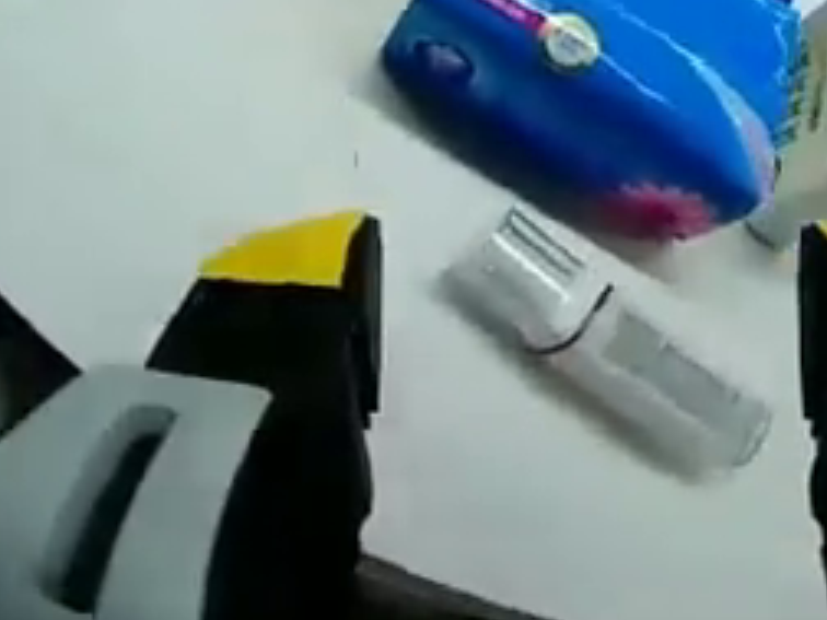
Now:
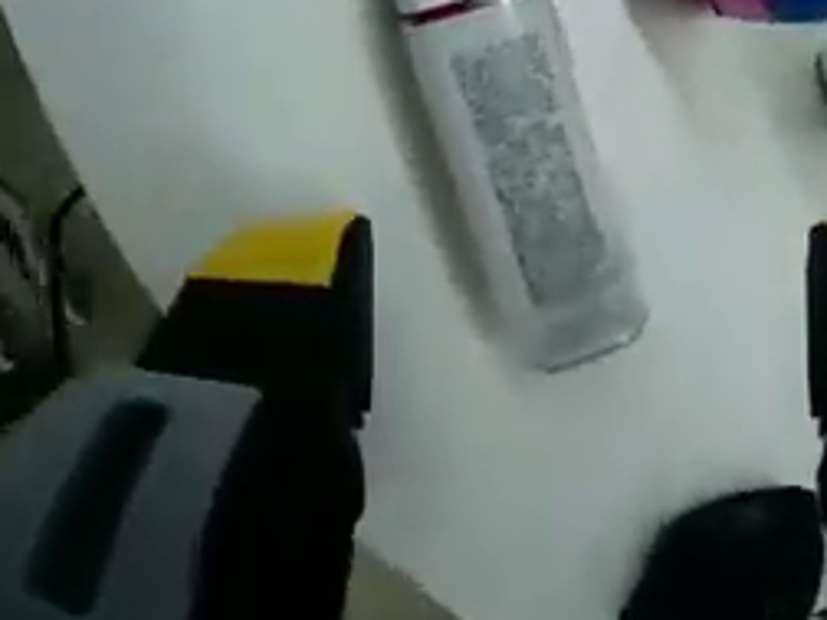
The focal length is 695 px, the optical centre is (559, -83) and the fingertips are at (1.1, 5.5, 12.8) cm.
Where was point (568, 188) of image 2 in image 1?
[691, 369]
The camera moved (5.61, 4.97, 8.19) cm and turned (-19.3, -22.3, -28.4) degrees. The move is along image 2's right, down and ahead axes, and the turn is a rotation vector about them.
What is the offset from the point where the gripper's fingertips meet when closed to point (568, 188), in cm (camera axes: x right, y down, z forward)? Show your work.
Match in image 1: (691, 369)
Lens distortion: too large to triangulate
Estimated depth ≈ 12.6 cm
Right of the camera ≈ 0.2 cm
Down from the camera ≈ 5.2 cm
From the fingertips = (right, down, depth) - fingertips = (0.2, 5.2, 12.6) - (1.1, 5.5, 12.8) = (-0.9, -0.3, -0.2) cm
Between the fingers? yes
